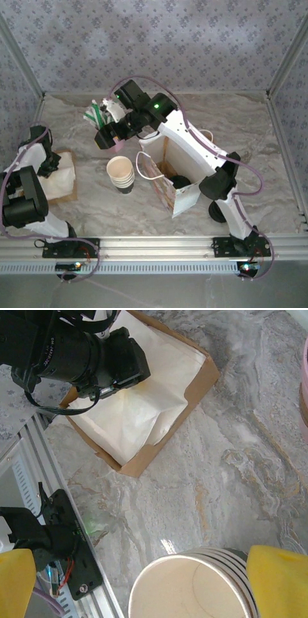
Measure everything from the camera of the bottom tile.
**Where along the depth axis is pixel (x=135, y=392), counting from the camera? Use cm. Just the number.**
40.5

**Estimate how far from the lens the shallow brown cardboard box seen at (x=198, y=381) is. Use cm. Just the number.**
34.7

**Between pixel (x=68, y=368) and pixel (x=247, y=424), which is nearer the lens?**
pixel (x=68, y=368)

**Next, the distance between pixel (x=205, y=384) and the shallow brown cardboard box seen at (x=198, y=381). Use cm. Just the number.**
2.0

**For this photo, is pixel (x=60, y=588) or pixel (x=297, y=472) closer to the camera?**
pixel (x=297, y=472)

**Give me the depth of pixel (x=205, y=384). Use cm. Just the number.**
36.3

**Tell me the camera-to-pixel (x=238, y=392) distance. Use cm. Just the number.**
36.4

